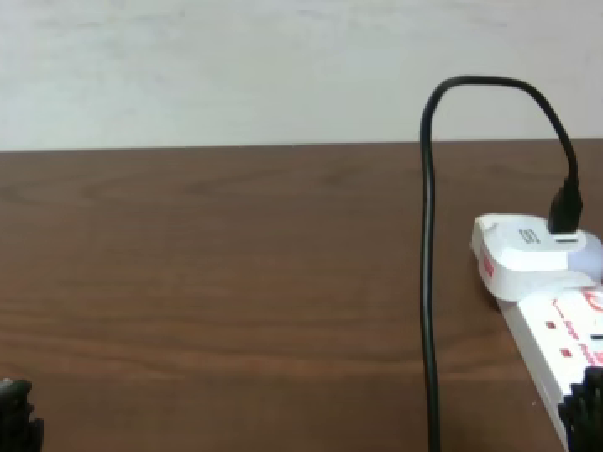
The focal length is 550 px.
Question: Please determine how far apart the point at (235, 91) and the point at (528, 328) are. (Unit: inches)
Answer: About 15.8in apart.

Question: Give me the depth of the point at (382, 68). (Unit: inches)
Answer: I'd say 22.9in.

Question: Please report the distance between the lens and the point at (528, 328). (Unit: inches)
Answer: About 12.5in from the camera.

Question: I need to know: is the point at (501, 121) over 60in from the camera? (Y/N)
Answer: N.

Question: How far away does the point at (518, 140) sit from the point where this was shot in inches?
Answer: I'd say 23.4in.

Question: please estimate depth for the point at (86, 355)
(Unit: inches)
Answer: 13.5in, roughly.

